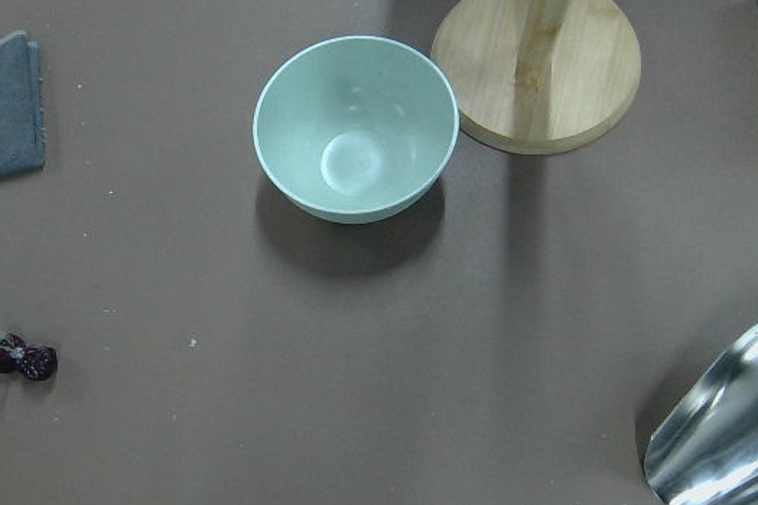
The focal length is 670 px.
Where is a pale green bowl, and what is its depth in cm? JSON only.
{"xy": [358, 114], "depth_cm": 48.4}
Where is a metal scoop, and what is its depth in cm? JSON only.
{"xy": [711, 455], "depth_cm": 38.8}
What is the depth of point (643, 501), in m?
0.405
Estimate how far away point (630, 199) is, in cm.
46.1
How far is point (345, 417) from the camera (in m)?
0.439
